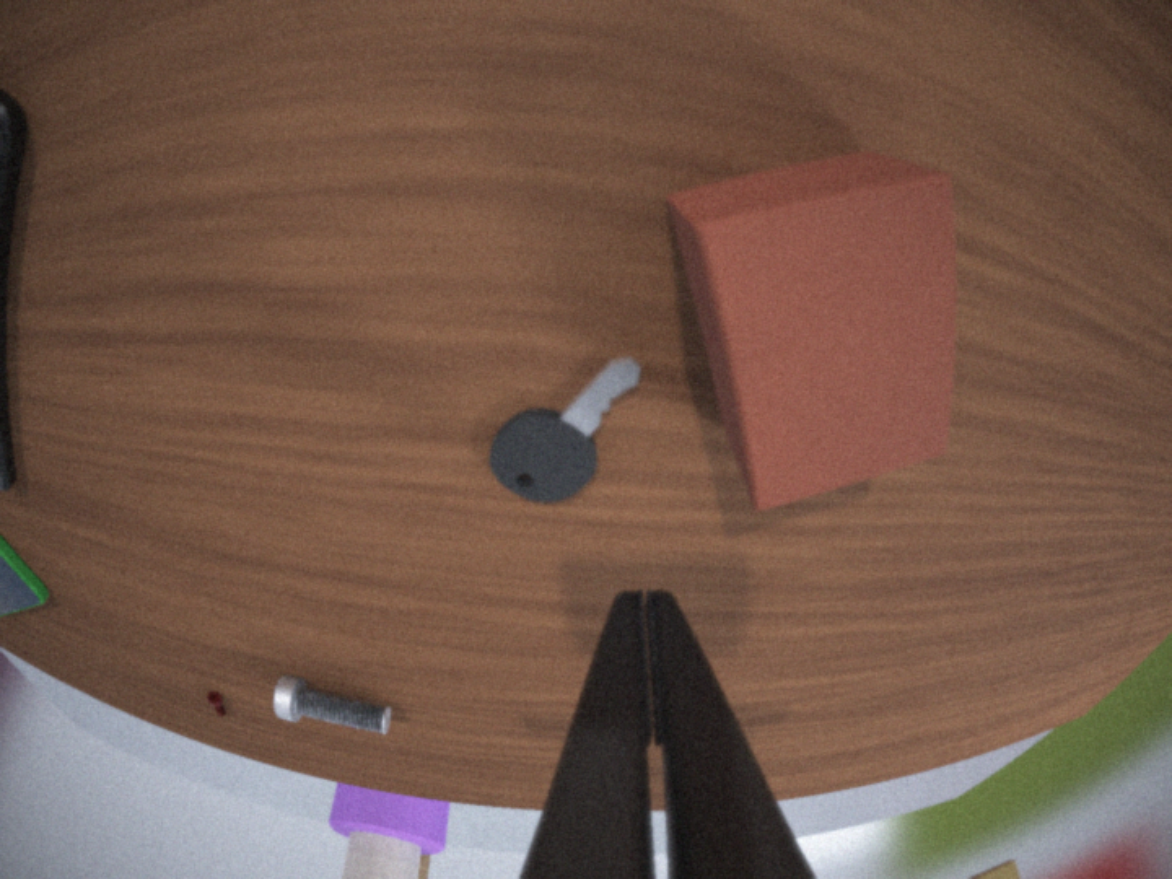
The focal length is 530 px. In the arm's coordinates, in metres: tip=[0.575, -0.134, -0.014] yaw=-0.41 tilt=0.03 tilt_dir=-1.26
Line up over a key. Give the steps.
Key: at (557, 440)
Spot straight below the gripper: (632, 496)
Gap right in the picture: about -0.017 m
Gap up in the picture: about 0.018 m
Picture right, in the arm's axes = (cos(yaw), sin(yaw)) = (cos(-0.41), sin(-0.41)) = (0.917, -0.399)
Picture up, in the arm's axes = (-sin(yaw), cos(yaw)) = (0.399, 0.917)
Move = gap right * picture right + gap up * picture up = -0.017 * (0.917, -0.399) + 0.018 * (0.399, 0.917) = (-0.008, 0.023) m
New position = tip + move = (0.575, -0.134) + (-0.008, 0.023) = (0.567, -0.111) m
Distance to move = sqrt((-0.008)^2 + 0.023^2) = 0.024 m
Lined up to begin with (within 0.02 m)? 0.024 >= 0.02, so no
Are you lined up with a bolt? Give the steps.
Bolt: at (326, 707)
Spot straight below the gripper: (632, 496)
Gap right in the picture: about -0.111 m
Gap up in the picture: about -0.102 m
Picture right, in the arm's axes = (cos(yaw), sin(yaw)) = (cos(-0.41), sin(-0.41)) = (0.917, -0.399)
Picture up, in the arm's axes = (-sin(yaw), cos(yaw)) = (0.399, 0.917)
Move = gap right * picture right + gap up * picture up = -0.111 * (0.917, -0.399) + (-0.102) * (0.399, 0.917) = (-0.142, -0.049) m
New position = tip + move = (0.575, -0.134) + (-0.142, -0.049) = (0.433, -0.183) m
Distance to move = sqrt((-0.142)^2 + (-0.049)^2) = 0.150 m
Lined up (within 0.02 m)? 0.150 >= 0.02, so no
